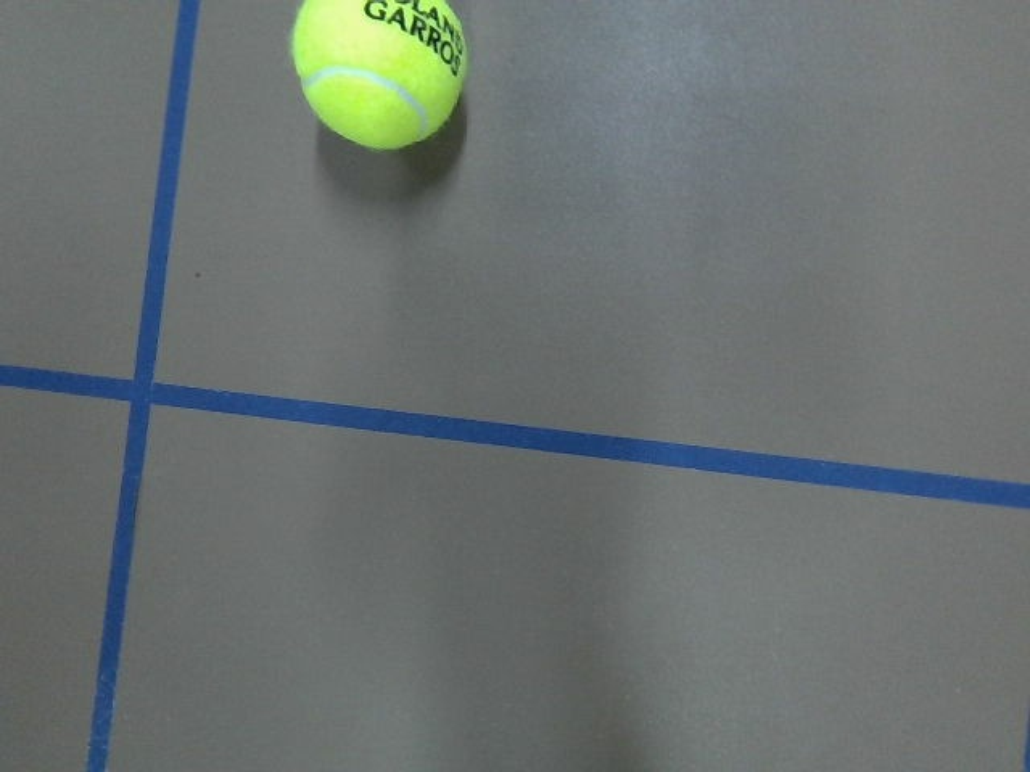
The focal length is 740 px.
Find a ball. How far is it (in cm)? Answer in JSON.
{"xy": [380, 65], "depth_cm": 27.9}
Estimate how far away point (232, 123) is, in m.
0.353
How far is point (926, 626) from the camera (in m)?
0.308
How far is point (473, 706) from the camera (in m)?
0.329
